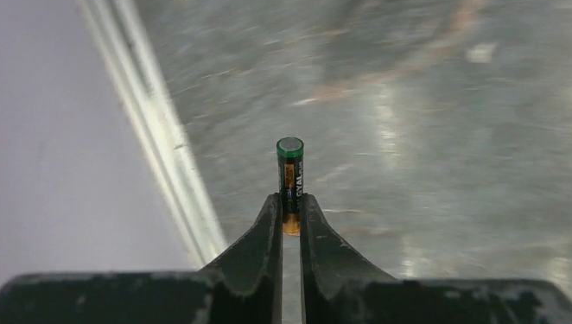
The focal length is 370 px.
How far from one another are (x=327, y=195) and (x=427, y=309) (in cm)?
21.7

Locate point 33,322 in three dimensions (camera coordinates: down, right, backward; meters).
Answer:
(0.014, -0.021, -0.032)

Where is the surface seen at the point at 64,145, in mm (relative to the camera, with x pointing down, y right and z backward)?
(-12, -154, -263)

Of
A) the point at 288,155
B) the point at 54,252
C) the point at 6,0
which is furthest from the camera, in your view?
the point at 54,252

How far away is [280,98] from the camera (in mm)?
220

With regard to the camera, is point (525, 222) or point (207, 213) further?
point (207, 213)

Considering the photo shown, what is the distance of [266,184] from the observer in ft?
0.840

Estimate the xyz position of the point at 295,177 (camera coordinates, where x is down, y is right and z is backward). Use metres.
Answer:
(0.005, 0.003, -0.129)

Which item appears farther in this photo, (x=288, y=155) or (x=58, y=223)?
(x=58, y=223)

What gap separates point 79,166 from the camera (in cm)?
27.5

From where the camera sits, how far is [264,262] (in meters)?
0.083

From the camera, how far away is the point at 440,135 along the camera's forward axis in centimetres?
20.5

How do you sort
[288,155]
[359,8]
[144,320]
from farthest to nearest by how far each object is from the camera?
[359,8] > [288,155] > [144,320]

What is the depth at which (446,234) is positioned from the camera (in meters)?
0.239

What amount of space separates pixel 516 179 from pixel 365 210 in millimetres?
90

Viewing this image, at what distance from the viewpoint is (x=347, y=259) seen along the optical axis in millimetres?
83

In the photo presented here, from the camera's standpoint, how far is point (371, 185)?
23.4 centimetres

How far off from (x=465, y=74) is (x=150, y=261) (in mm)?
293

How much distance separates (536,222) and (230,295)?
238 millimetres

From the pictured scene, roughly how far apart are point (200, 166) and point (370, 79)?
132 mm

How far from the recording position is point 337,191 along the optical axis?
0.799 feet

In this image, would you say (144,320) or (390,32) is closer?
(144,320)

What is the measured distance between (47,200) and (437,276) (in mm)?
269
